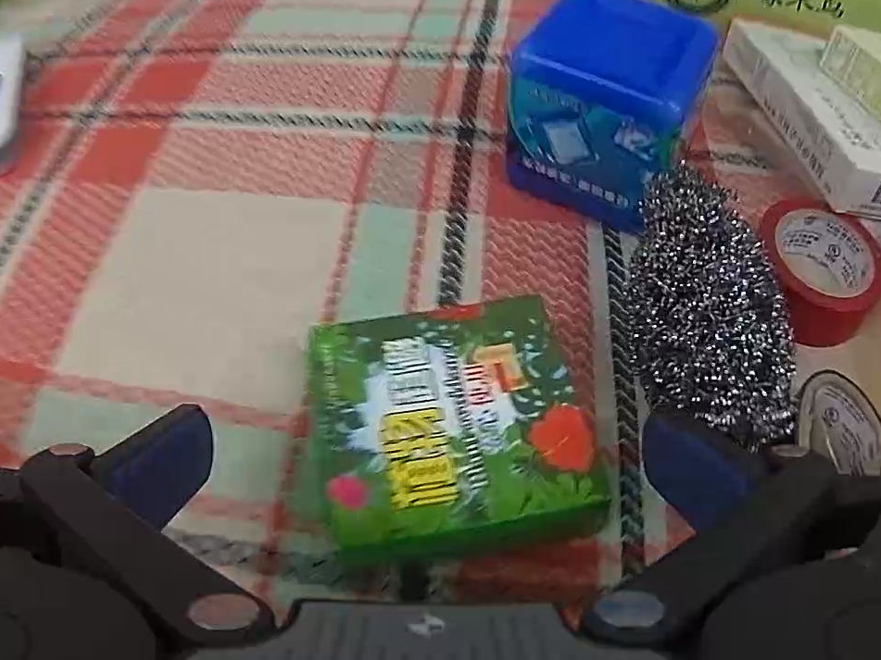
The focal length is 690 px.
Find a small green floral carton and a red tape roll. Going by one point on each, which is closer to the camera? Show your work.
Small green floral carton: at (452, 442), depth ≈ 14.8 cm
Red tape roll: at (828, 262), depth ≈ 18.4 cm
Depths: 14.8 < 18.4
Answer: small green floral carton
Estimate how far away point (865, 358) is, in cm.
17.9
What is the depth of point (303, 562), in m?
0.145
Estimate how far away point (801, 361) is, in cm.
18.1
